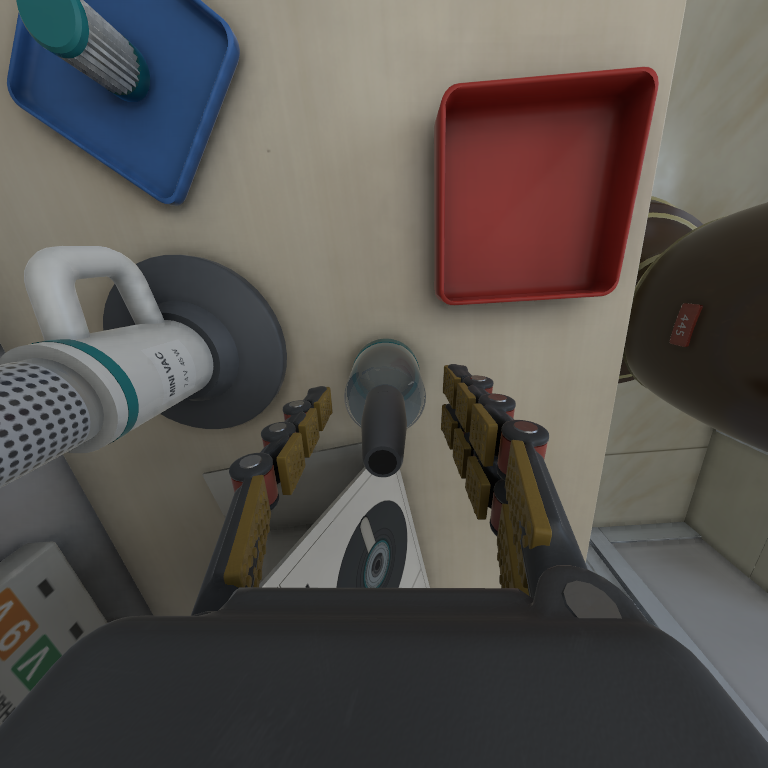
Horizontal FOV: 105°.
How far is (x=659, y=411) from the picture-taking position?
3.621 feet

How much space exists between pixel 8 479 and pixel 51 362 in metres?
0.05

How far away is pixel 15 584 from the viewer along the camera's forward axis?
22.4cm

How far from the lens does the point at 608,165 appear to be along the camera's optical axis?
0.633ft

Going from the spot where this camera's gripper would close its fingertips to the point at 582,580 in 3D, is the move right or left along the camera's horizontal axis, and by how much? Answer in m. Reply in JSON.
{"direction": "right", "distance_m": 0.033}

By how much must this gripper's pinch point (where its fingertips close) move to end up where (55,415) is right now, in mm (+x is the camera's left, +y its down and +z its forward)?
(136, -3, -49)

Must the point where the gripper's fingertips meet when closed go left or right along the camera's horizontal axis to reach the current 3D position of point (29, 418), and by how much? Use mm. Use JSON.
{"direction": "left", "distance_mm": 136}

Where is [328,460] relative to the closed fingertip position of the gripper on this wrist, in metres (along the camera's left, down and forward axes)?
(0.055, 0.058, 0.111)

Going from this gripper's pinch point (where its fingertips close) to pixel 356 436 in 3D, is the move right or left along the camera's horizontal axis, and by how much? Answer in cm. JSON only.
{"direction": "left", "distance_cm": 2.7}

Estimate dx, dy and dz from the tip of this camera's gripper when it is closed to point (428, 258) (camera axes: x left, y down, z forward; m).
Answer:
(-0.032, -0.111, 0.051)

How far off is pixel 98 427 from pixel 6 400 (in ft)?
0.12

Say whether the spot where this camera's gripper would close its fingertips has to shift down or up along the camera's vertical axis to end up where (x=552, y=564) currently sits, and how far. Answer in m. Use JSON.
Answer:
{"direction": "down", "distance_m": 0.020}

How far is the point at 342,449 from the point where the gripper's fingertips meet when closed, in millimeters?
123

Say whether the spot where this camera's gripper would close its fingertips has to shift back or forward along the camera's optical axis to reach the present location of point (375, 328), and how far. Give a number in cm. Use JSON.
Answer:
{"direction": "forward", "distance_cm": 7.0}

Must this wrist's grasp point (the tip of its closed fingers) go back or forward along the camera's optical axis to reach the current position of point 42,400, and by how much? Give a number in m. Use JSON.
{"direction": "back", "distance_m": 0.052}

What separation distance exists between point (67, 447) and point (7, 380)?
0.03m

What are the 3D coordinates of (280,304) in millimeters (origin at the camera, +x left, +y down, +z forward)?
(83, -64, 233)

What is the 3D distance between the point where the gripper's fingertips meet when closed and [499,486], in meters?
0.07

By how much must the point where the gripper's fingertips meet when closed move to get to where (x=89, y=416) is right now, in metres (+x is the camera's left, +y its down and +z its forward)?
(0.136, -0.001, -0.036)

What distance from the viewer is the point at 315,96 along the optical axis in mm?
187
